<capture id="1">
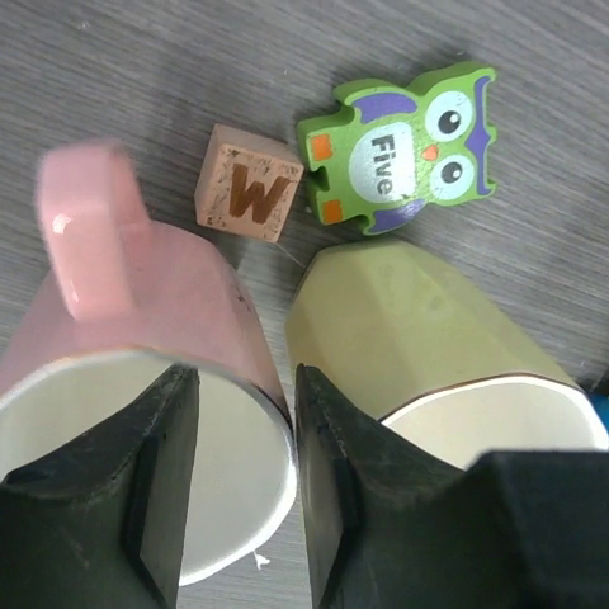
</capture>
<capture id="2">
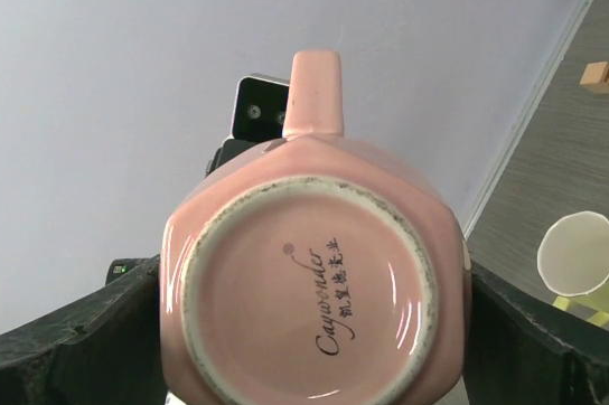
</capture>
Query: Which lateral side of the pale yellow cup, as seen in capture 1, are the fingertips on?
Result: Left
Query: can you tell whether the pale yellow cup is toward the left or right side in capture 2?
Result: Right
